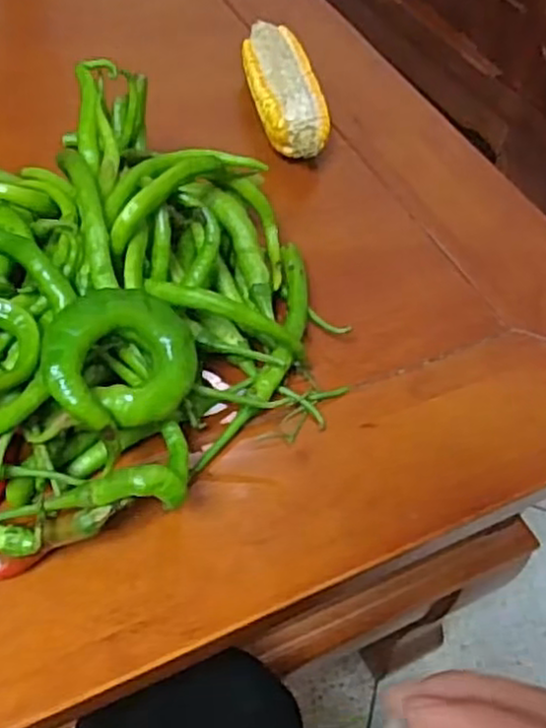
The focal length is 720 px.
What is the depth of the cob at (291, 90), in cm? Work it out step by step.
Edge pixels: (257, 20), (312, 158)
Physical span: about 10.4 cm
Span in pixels = sqrt((312 - 257)^2 + (158 - 20)^2) = 149 px
Distance = focal length * physical span / span in pixels = 720 * 10.4 / 149 = 50.3 cm
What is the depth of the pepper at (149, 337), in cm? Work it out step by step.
Edge pixels: (40, 358), (198, 358)
Physical span: about 6.6 cm
Span in pixels = 198 - 40 = 158 px
Distance = focal length * physical span / span in pixels = 720 * 6.6 / 158 = 30.1 cm
